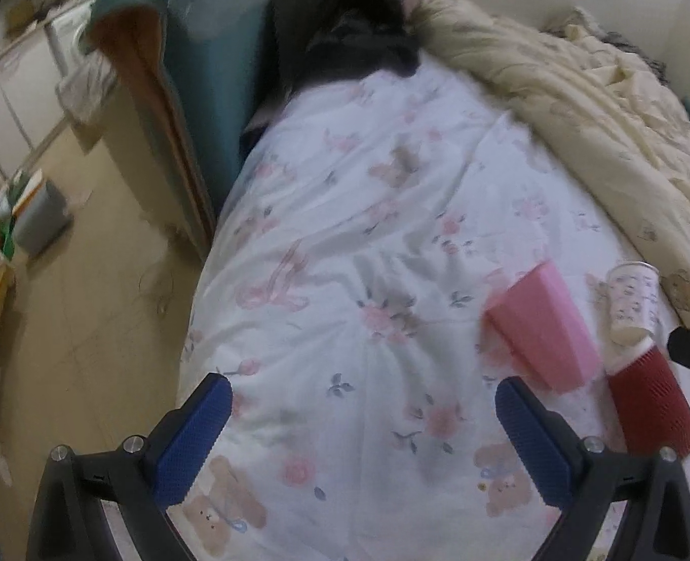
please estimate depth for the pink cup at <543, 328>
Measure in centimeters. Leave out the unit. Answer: 19
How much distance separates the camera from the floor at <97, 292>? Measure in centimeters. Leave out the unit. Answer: 74
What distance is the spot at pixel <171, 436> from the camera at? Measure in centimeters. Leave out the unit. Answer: 7
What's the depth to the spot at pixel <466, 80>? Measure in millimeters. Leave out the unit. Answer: 458
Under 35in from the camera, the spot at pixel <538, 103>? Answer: Yep
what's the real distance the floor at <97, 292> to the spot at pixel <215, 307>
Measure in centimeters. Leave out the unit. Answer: 85
